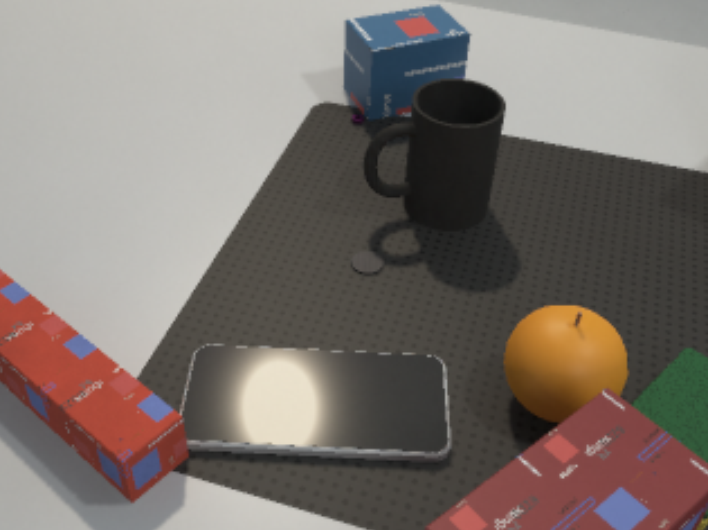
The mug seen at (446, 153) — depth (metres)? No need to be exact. 0.60 m
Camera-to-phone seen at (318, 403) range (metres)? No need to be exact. 0.51 m
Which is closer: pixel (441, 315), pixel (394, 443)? Pixel (394, 443)
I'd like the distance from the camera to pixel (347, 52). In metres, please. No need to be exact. 0.76 m
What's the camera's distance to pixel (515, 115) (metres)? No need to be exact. 0.77 m
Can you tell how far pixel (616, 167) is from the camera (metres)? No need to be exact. 0.72 m
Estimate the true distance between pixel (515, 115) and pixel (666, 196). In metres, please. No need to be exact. 0.16 m
